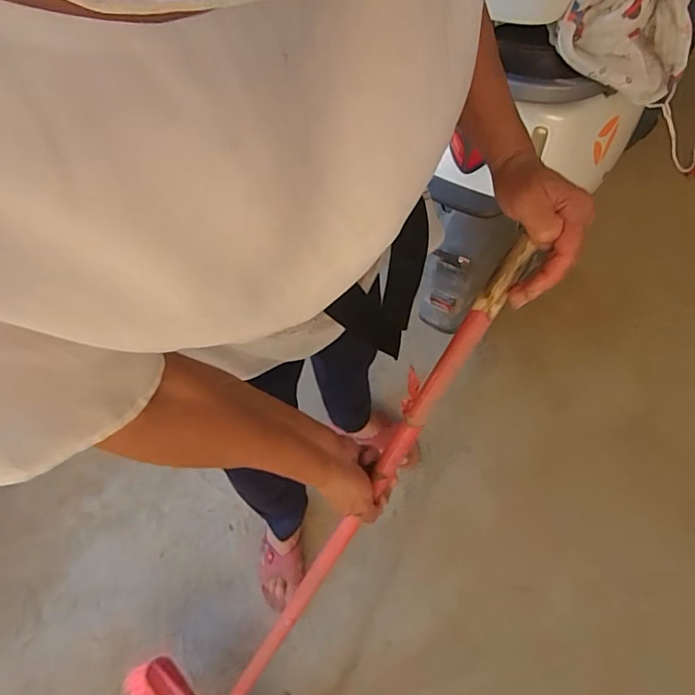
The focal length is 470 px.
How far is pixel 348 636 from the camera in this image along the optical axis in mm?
982

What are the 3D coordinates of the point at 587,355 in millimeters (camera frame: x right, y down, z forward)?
(640, 18, 1185)

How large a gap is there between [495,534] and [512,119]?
2.953 ft

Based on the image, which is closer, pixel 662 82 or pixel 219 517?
pixel 662 82

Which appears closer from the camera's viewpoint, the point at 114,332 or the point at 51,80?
the point at 51,80

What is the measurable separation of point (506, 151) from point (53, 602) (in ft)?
3.961

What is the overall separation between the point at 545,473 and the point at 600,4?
89.0cm

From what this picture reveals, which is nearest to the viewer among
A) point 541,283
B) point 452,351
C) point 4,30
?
point 4,30

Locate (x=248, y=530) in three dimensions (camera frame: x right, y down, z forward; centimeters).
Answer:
(-19.8, 37.5, 107.1)

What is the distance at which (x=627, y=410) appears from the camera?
105.2 cm

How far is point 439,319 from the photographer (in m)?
0.983

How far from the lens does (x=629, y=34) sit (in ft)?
1.883

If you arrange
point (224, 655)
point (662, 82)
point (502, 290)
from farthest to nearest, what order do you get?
point (224, 655) → point (662, 82) → point (502, 290)

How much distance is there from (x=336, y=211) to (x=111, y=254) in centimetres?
11.1

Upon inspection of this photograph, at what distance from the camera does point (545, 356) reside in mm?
1202

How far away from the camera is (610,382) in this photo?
1112mm

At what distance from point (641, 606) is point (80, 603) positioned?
1.100 metres

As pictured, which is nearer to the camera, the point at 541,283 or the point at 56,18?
the point at 56,18

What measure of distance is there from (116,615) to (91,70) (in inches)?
45.08

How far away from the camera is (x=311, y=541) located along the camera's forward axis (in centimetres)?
102.1

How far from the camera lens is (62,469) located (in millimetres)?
1176

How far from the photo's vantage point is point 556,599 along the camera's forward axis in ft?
3.116

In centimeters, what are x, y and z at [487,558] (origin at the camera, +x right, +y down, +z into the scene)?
(29.5, 42.7, 99.9)
